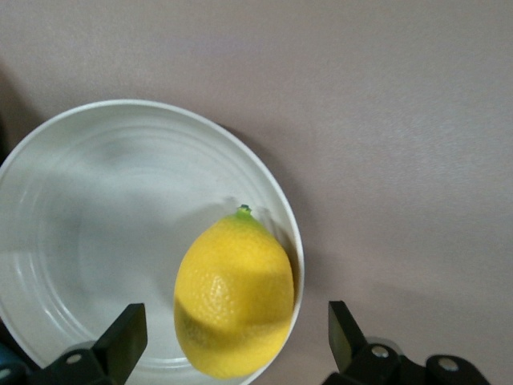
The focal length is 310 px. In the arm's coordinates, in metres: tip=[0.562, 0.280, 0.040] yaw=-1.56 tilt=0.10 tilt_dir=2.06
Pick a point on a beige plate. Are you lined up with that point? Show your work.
Beige plate: pixel (88, 160)
Spot straight below the gripper: (237, 306)
Gap right in the picture ~ -0.097 m
Gap up in the picture ~ 0.076 m
Picture right, in the arm's axes = (cos(yaw), sin(yaw)) = (cos(-1.56), sin(-1.56)) = (0.011, -1.000)
Picture up, in the arm's axes = (-sin(yaw), cos(yaw)) = (1.000, 0.011)
Move = gap right * picture right + gap up * picture up = -0.097 * (0.011, -1.000) + 0.076 * (1.000, 0.011) = (0.075, 0.098) m
Goal = tip + move = (0.562, 0.280) + (0.075, 0.098) = (0.637, 0.378) m
Length of the move = sqrt(0.075**2 + 0.098**2) = 0.123 m
Lined up (within 0.02 m)? 0.123 >= 0.02, so no
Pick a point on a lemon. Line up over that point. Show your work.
Lemon: pixel (235, 303)
Spot straight below the gripper: (237, 306)
Gap right in the picture ~ 0.001 m
Gap up in the picture ~ 0.012 m
Picture right, in the arm's axes = (cos(yaw), sin(yaw)) = (cos(-1.56), sin(-1.56)) = (0.011, -1.000)
Picture up, in the arm's axes = (-sin(yaw), cos(yaw)) = (1.000, 0.011)
Move = gap right * picture right + gap up * picture up = 0.001 * (0.011, -1.000) + 0.012 * (1.000, 0.011) = (0.012, -0.001) m
Goal = tip + move = (0.562, 0.280) + (0.012, -0.001) = (0.574, 0.279) m
Length of the move = sqrt(0.012**2 + (-0.001)**2) = 0.012 m
Lined up to begin with (within 0.02 m)? 0.012 < 0.02, so yes
